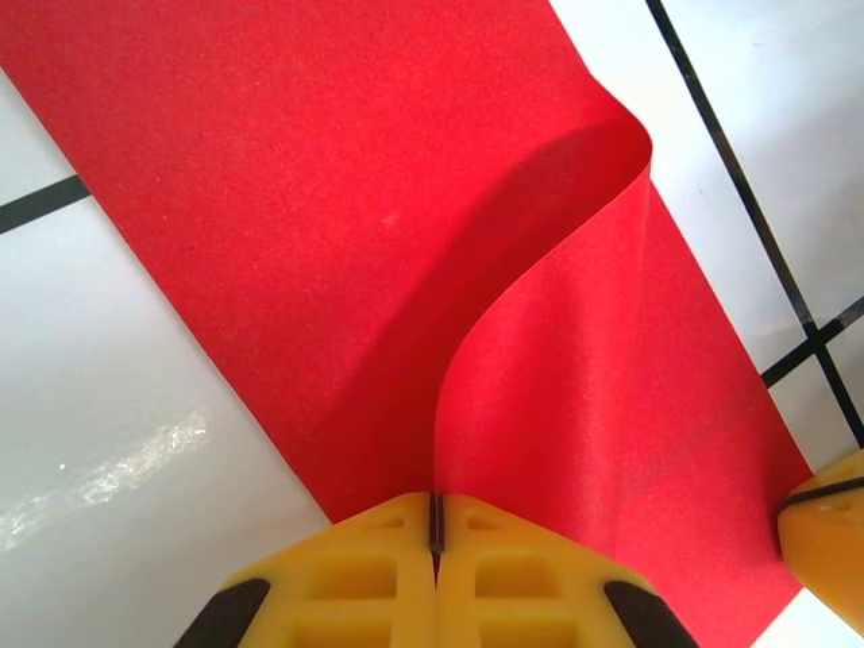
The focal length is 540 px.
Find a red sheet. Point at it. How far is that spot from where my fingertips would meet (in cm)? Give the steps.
Where the fingertips would meet: pixel (437, 521), depth ≈ 9.4 cm
Red sheet: pixel (385, 201), depth ≈ 10.1 cm
Forward = object depth - fingertip depth = 10.1 - 9.4 = 0.7 cm
Right of the fingertips ≈ -1.0 cm
Down from the fingertips ≈ -5.8 cm
Distance = sqrt(forward^2 + right^2 + down^2) = sqrt(0.7^2 + (-1.0)^2 + (-5.8)^2) = 5.9 cm
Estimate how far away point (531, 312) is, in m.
0.105
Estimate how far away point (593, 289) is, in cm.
10.7
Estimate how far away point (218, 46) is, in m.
0.094
